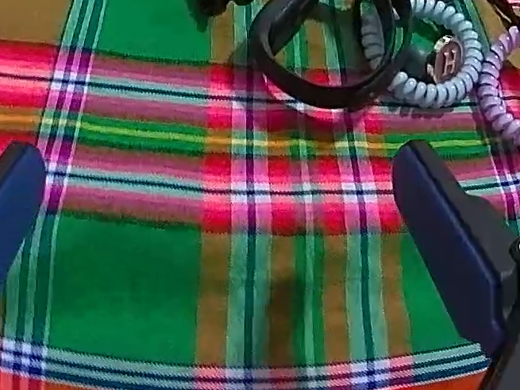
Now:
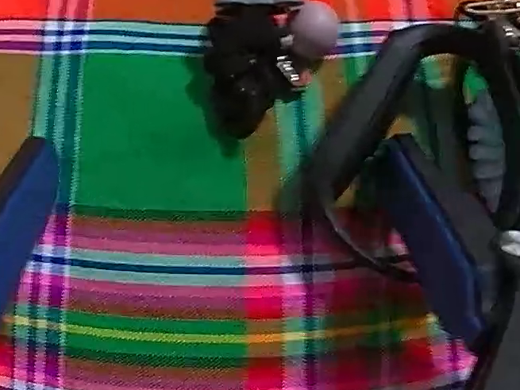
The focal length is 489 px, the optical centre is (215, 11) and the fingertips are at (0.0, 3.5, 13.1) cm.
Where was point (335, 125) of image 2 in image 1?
[269, 2]
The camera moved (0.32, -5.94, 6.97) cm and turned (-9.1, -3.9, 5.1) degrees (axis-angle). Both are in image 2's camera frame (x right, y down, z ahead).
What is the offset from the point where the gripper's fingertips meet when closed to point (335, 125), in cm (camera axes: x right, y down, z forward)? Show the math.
Same point in image 1: (269, 2)
Lens distortion: small
With the camera's turn undone = (269, 2) rotated by (9.1, 3.9, -5.1) degrees = (300, -83)
Disparity in y = -83 − 125 = -208 px
Pixels from centre = -83 − 11 = -94 px
Depth = (focal length × move down − pixels from centre × move ahead) ÷ disparity = (489 × (-5.94) − (-94) × 6.97) ÷ (-208) = (-2904.66 − (-655.18)) ÷ (-208) = -2249.48 ÷ (-208) = 10.8 cm
Right of the camera ≈ 2.8 cm
Down from the camera ≈ 2.6 cm
From the fingertips = (right, down, depth) − fingertips = (2.8, 2.6, 10.8) − (0.0, 3.5, 13.1) = (2.8, -0.9, -2.3) cm
Between the fingers? maybe
